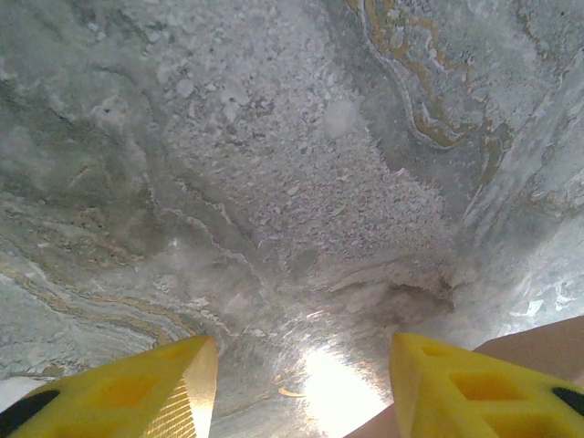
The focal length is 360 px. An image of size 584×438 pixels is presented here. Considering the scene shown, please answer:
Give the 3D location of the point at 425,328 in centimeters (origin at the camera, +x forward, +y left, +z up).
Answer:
(22.1, -8.0, -6.7)

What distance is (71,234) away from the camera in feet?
0.29

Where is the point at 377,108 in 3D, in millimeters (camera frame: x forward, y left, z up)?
(116, -26, 36)

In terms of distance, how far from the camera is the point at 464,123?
0.465 ft

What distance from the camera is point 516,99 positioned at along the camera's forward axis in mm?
151

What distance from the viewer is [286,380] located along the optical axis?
0.563 ft

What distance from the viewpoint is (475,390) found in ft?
0.23

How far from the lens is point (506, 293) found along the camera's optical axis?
0.26m

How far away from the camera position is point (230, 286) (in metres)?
0.12

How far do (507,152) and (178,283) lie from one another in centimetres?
15.7

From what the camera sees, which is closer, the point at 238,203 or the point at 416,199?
the point at 238,203

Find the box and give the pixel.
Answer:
[537, 342]

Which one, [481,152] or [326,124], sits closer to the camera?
[326,124]

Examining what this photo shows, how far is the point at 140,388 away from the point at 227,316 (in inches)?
2.34

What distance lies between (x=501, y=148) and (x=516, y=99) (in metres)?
0.02

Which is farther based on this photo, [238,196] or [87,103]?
[238,196]

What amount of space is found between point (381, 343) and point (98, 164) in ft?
0.57

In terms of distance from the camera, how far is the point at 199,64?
0.274ft
